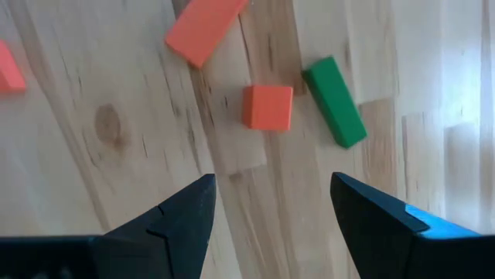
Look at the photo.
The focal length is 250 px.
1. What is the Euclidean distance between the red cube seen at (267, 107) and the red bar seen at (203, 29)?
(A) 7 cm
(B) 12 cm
(A)
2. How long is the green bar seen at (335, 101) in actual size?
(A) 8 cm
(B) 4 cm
(A)
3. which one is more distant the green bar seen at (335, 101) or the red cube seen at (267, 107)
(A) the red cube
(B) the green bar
(B)
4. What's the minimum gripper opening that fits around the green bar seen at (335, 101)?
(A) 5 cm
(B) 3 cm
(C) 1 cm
(B)
